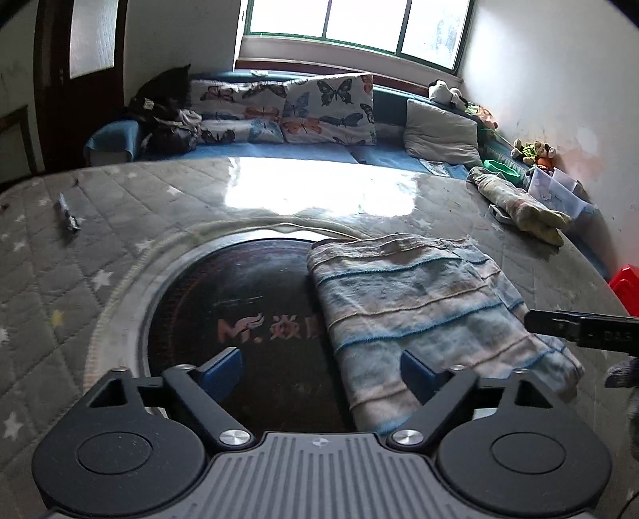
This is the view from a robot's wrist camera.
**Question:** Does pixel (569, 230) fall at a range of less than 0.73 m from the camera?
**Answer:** No.

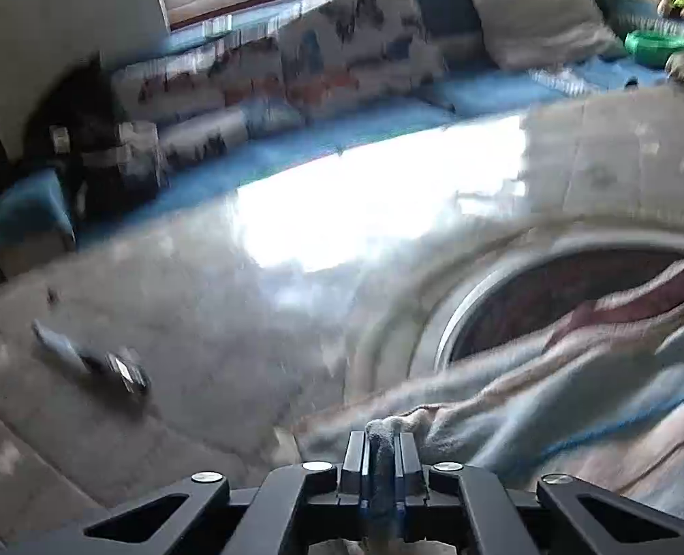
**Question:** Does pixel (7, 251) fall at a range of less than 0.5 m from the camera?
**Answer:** No.

